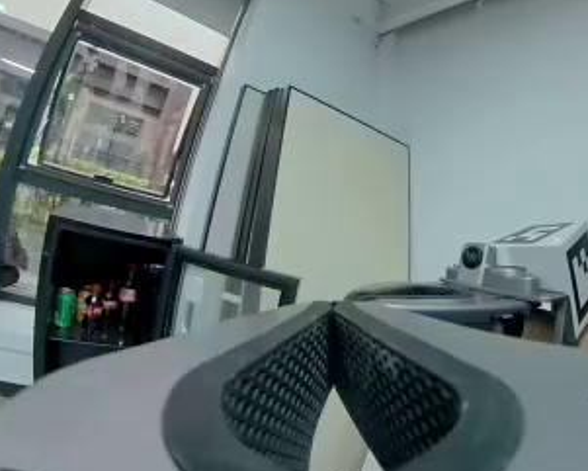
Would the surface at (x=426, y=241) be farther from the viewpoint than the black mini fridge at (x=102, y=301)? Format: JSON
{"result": true}
